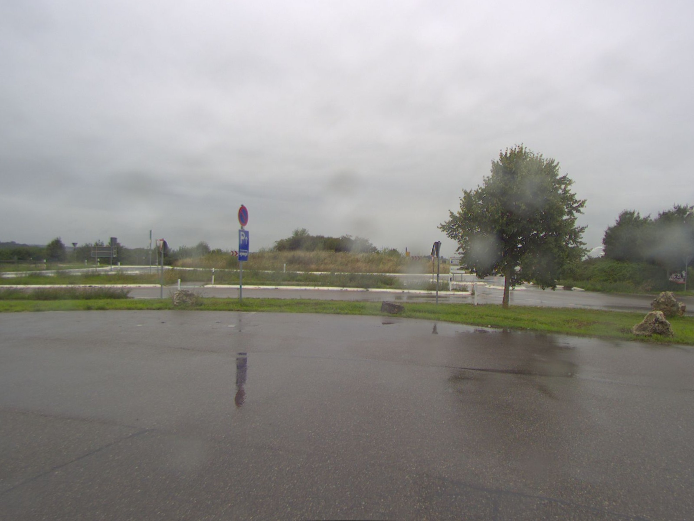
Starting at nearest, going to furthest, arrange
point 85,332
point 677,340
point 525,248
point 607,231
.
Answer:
point 85,332, point 677,340, point 525,248, point 607,231

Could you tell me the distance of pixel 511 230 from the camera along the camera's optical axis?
14664 mm

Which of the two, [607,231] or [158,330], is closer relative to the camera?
[158,330]

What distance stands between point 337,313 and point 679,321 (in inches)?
406

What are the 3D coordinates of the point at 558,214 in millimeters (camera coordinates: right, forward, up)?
(6914, 13887, 1452)

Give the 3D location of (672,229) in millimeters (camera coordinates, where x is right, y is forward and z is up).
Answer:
(23955, 31281, 2161)

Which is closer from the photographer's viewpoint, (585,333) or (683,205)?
(585,333)

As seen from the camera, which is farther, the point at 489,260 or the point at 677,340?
the point at 489,260

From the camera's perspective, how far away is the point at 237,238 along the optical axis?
1241 centimetres

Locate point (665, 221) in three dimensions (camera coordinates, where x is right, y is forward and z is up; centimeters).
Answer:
(2445, 3266, 287)

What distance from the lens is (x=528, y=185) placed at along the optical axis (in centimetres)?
1362

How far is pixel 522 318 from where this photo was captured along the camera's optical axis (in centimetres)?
1082

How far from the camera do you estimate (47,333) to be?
7.45m

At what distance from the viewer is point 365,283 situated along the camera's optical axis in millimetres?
29579

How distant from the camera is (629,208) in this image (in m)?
38.9

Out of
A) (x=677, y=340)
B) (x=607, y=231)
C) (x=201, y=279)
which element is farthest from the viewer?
(x=607, y=231)

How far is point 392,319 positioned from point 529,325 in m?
3.52

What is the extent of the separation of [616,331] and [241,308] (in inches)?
352

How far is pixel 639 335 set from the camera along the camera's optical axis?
355 inches

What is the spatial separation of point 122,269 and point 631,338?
35.7 metres

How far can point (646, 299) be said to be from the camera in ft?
52.2

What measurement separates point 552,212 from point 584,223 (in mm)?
1862

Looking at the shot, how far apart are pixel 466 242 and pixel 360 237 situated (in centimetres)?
4997
